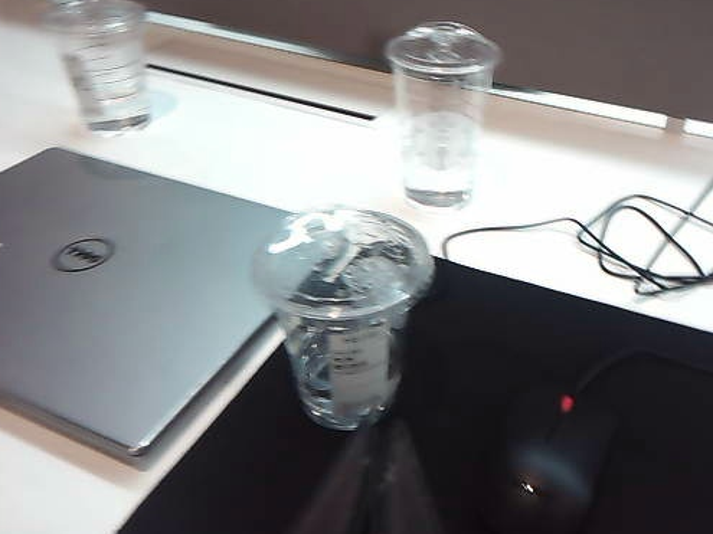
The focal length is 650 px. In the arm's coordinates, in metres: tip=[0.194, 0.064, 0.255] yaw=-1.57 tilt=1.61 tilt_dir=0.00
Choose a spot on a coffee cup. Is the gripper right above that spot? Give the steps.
Coffee cup: pixel (344, 314)
Where the gripper would land: below the image
Gap right in the image ≈ -0.038 m
Gap up in the image ≈ 0.183 m
Image right, in the arm's axes = (cos(yaw), sin(yaw)) = (cos(-1.57), sin(-1.57)) = (0.001, -1.000)
Image up, in the arm's axes = (-sin(yaw), cos(yaw)) = (1.000, 0.001)
Move = gap right × image right + gap up × image up = -0.038 × (0.001, -1.000) + 0.183 × (1.000, 0.001) = (0.183, 0.038) m
Goal = tip + move = (0.194, 0.064) + (0.183, 0.038) = (0.377, 0.102) m
Length of the move = √(0.183² + 0.038²) = 0.187 m
Lined up (within 0.02 m)? 0.187 ≥ 0.02, so no
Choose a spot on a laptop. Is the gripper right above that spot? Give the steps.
Laptop: pixel (107, 284)
Where the gripper would land: below the image
Gap right in the image ≈ -0.226 m
Gap up in the image ≈ 0.302 m
Image right, in the arm's axes = (cos(yaw), sin(yaw)) = (cos(-1.57), sin(-1.57)) = (0.001, -1.000)
Image up, in the arm's axes = (-sin(yaw), cos(yaw)) = (1.000, 0.001)
Move = gap right × image right + gap up × image up = -0.226 × (0.001, -1.000) + 0.302 × (1.000, 0.001) = (0.302, 0.226) m
Goal = tip + move = (0.194, 0.064) + (0.302, 0.226) = (0.496, 0.290) m
Length of the move = √(0.302² + 0.226²) = 0.377 m
Lined up (within 0.02 m)? 0.377 ≥ 0.02, so no
